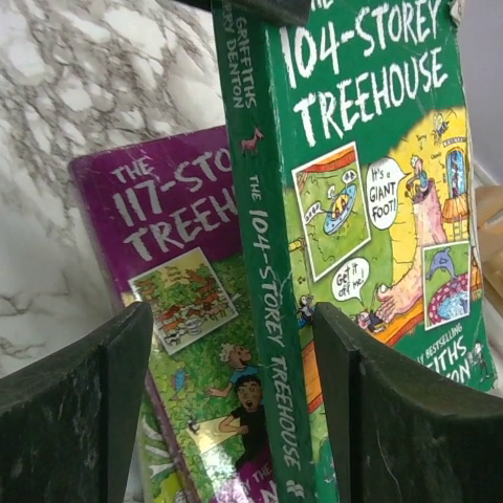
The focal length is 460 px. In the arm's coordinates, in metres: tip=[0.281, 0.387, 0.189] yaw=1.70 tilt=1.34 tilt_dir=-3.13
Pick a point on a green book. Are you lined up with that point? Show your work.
Green book: at (347, 125)
Spot straight below the gripper: (172, 349)
Offset right in the image ≈ 0.029 m
Offset up in the image ≈ 0.061 m
Image right, in the arm's axes = (cos(yaw), sin(yaw)) = (cos(1.70), sin(1.70)) = (-0.129, 0.992)
Image up, in the arm's axes = (-sin(yaw), cos(yaw)) = (-0.992, -0.129)
Move = offset right × image right + offset up × image up = 0.029 × (-0.129, 0.992) + 0.061 × (-0.992, -0.129) = (-0.064, 0.021) m
Target = tip + move = (0.281, 0.387) + (-0.064, 0.021) = (0.217, 0.408) m
Length of the move = √((-0.064)² + 0.021²) = 0.067 m
Lined up (within 0.02 m)? 0.067 ≥ 0.02, so no
